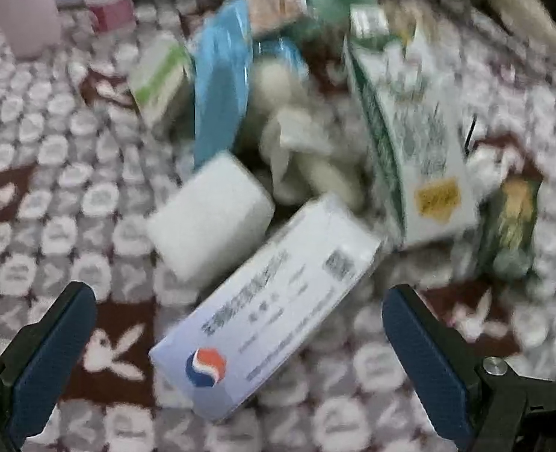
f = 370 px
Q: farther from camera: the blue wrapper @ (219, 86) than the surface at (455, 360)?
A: Yes
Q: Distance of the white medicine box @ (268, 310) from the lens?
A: 16.5 cm
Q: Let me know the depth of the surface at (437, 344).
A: 8.5 cm
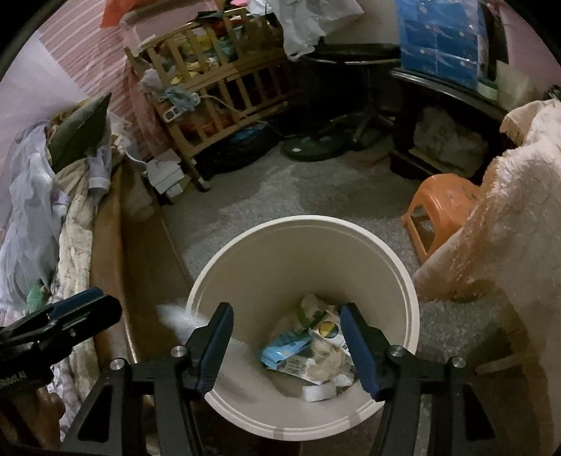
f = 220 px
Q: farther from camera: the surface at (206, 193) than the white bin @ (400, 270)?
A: Yes
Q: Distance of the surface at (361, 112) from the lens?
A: 105.5 cm
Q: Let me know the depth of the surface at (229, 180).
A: 108.1 cm
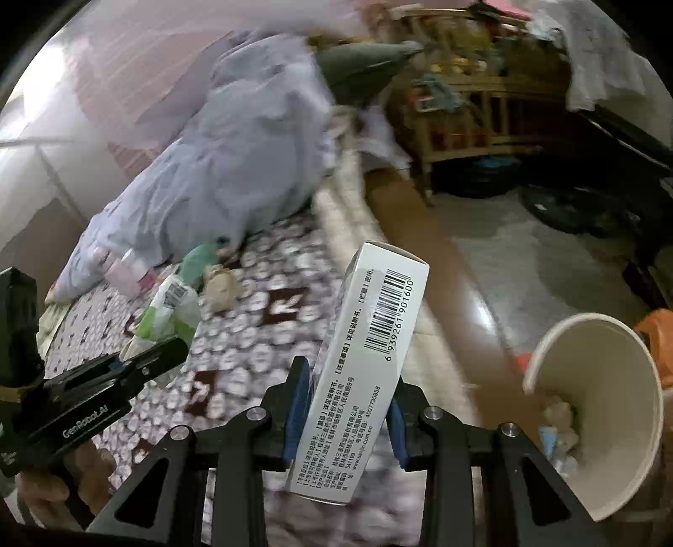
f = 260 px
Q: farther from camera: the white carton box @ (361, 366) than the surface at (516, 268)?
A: No
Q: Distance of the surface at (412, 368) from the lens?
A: 16.3 cm
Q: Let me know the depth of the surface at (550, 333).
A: 22.7 cm
